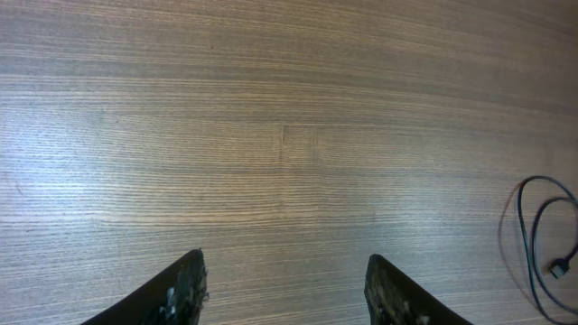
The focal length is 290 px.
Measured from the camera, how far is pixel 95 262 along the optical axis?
0.243 meters

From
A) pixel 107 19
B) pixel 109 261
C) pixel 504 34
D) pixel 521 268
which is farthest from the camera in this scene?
pixel 504 34

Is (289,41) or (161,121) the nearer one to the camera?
(161,121)

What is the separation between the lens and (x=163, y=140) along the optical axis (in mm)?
269

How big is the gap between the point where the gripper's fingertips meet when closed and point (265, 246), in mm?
194

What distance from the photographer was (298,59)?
315 millimetres

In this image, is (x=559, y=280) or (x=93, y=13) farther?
(x=559, y=280)

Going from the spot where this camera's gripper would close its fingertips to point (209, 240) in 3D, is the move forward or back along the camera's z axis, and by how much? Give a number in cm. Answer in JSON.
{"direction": "forward", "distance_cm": 17.4}

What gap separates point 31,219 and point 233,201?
0.163 m

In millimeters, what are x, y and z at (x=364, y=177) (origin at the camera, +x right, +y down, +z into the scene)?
(82, 15, 320)

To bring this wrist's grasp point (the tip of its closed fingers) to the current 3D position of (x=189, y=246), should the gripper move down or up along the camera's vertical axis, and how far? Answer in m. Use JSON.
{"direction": "down", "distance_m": 0.042}

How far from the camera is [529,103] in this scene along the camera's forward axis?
1.319 ft

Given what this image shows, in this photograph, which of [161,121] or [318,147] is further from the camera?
[318,147]

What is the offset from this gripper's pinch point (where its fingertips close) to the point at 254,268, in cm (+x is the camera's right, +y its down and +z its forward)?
(-3.3, 6.6, 18.2)

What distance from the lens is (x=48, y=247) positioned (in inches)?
9.28

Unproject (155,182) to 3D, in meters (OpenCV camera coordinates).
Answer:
(-0.121, 0.018, 0.263)

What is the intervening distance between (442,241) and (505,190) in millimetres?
120

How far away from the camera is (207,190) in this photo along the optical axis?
274mm

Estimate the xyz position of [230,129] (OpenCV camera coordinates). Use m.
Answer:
(-0.057, -0.033, 0.287)

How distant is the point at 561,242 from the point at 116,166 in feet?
1.779

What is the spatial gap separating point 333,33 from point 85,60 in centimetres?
25.0

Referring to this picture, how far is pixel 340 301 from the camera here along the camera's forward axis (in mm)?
296

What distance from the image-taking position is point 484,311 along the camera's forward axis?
34.2 centimetres

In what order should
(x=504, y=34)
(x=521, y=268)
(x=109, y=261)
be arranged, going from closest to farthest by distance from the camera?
1. (x=109, y=261)
2. (x=521, y=268)
3. (x=504, y=34)

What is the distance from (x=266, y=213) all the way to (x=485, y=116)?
1.023 ft

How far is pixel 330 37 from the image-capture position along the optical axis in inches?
12.95

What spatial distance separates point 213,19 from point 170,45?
52mm
